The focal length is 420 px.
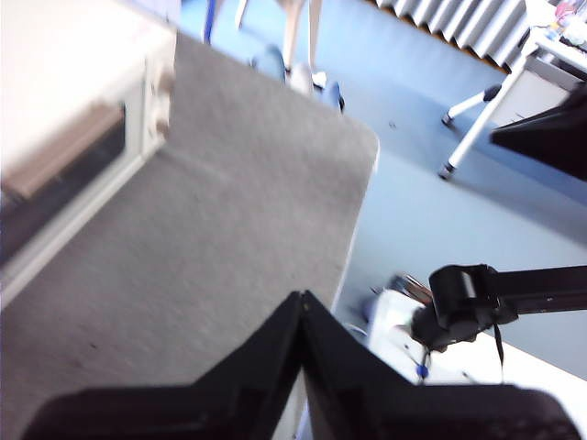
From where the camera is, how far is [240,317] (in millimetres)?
541

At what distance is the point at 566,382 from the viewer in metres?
0.641

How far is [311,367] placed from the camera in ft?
0.330

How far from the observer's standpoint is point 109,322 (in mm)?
485

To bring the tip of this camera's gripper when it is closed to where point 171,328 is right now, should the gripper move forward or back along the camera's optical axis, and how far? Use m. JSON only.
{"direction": "forward", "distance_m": 0.381}

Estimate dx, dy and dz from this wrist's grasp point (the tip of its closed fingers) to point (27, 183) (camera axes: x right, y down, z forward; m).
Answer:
(-0.230, -0.061, 0.228)

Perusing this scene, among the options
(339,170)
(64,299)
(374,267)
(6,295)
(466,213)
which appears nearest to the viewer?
(6,295)

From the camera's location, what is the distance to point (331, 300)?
1.974 ft

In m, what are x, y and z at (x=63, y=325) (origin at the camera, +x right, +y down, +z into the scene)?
(-0.264, 0.118, 0.467)

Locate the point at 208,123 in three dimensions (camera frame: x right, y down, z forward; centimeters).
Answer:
(-15.9, -16.9, 72.5)

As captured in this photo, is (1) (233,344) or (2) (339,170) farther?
(2) (339,170)

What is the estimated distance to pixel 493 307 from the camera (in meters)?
0.478

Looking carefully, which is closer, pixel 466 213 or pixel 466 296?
pixel 466 296

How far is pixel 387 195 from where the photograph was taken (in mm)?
1931

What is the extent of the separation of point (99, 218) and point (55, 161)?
19.7cm

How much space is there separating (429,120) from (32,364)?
7.623ft

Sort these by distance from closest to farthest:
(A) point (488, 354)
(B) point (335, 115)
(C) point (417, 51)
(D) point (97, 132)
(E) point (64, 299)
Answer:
(D) point (97, 132) → (E) point (64, 299) → (A) point (488, 354) → (B) point (335, 115) → (C) point (417, 51)

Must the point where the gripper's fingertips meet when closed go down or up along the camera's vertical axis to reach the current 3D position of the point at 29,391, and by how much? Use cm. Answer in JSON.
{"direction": "down", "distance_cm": 14.5}

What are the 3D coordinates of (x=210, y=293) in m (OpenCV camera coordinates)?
(-0.118, 0.096, 0.546)

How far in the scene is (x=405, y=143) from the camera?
2.205 m

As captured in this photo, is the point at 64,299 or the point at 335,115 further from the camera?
the point at 335,115

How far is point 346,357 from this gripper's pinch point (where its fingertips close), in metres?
0.037

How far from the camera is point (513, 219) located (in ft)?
6.947

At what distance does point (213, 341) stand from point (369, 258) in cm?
122.5

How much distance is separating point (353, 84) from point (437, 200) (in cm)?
84.0

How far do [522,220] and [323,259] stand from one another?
1.862 metres

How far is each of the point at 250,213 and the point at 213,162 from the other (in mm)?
110
